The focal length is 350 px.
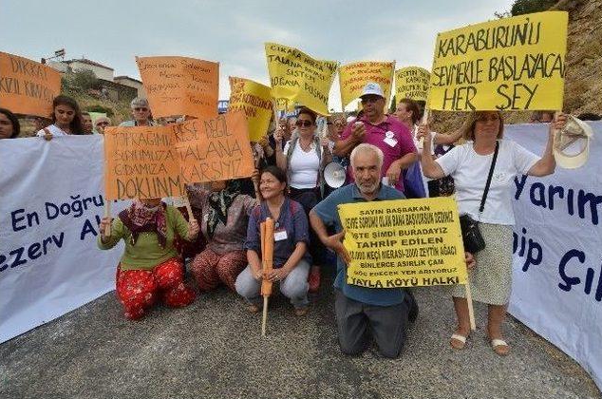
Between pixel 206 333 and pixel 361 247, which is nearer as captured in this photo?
pixel 361 247

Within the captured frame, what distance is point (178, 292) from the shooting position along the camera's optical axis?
3.89 meters

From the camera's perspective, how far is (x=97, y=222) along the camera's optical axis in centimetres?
450

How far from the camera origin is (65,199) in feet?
13.6

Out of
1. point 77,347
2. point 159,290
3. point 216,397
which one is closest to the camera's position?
point 216,397

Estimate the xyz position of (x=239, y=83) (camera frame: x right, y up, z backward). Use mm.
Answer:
(-751, 1428, -4346)

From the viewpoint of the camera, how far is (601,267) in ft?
9.12

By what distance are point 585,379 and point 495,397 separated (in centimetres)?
81

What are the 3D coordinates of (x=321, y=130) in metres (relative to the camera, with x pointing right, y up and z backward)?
(0.32, 1.09, -5.58)

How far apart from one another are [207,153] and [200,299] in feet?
5.61

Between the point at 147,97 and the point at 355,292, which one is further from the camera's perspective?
the point at 147,97

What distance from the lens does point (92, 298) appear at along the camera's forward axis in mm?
4258

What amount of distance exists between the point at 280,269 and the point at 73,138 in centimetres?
297

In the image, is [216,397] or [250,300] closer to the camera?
[216,397]

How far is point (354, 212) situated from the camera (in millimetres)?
2889

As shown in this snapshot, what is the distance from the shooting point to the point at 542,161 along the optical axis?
2.72 meters

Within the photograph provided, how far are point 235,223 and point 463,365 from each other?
2610 mm

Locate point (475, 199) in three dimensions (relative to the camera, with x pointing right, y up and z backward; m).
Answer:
(1.46, 0.00, -2.95)

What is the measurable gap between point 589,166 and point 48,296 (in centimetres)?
546

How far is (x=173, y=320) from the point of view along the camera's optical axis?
12.1ft

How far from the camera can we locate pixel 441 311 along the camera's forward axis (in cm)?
371

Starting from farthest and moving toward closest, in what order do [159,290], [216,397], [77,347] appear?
[159,290] > [77,347] > [216,397]

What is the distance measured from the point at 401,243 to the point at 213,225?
224 centimetres
